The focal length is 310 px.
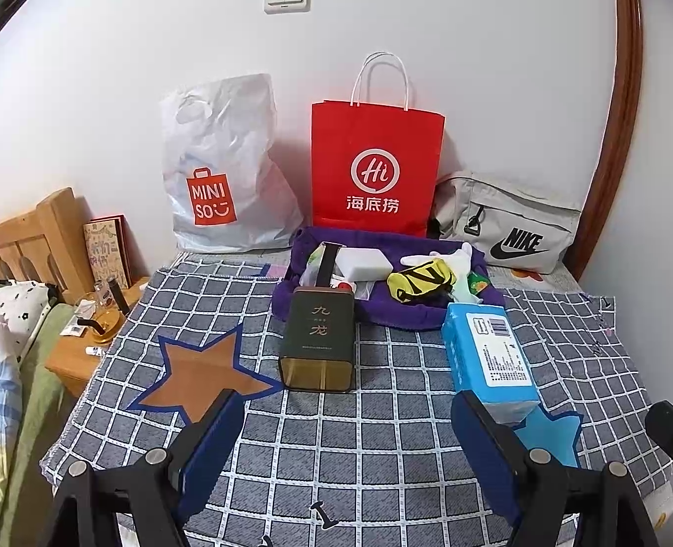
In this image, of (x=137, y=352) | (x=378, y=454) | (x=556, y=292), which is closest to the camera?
(x=378, y=454)

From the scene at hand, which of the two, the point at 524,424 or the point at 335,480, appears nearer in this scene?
the point at 335,480

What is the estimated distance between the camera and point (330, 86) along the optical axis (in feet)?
1.77

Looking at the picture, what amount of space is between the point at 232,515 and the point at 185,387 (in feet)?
0.56

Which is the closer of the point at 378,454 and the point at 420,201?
the point at 378,454

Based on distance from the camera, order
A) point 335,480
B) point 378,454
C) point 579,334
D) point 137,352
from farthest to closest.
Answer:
point 579,334
point 137,352
point 378,454
point 335,480

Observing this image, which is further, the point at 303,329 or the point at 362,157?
the point at 362,157

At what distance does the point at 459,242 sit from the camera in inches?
22.46

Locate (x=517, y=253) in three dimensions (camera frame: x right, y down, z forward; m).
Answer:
(0.372, -0.051, 0.555)

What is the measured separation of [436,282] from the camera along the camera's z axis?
0.46 metres

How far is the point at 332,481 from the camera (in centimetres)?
24.7

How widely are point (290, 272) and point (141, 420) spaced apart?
31.2 centimetres

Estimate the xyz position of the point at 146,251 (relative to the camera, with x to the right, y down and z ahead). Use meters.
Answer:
(-0.558, -0.081, 0.771)

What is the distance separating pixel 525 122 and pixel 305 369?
2.260 feet

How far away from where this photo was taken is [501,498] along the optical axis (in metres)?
0.06

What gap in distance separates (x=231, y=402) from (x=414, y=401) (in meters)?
0.28

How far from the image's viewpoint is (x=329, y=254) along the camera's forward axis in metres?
0.51

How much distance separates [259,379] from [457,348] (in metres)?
0.24

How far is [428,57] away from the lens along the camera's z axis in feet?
1.60

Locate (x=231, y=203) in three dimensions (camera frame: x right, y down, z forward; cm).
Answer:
(-17.3, -11.9, 47.9)

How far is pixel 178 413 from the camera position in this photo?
295mm

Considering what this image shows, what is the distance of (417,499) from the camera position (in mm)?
231

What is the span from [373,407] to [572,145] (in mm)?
765
